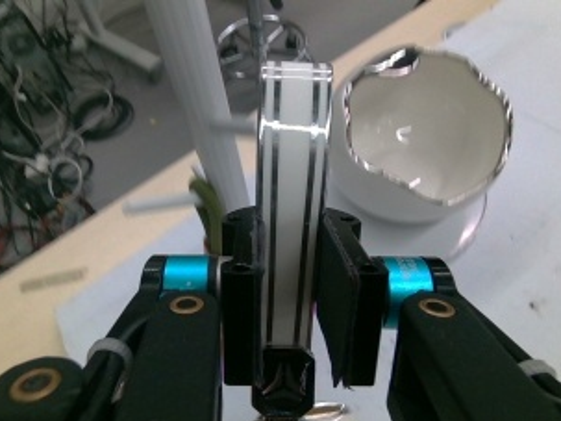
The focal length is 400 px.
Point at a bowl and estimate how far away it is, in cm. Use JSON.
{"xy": [421, 130], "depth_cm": 34.3}
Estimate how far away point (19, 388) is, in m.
0.05
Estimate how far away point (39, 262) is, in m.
0.40
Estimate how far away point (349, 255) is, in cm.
8.4
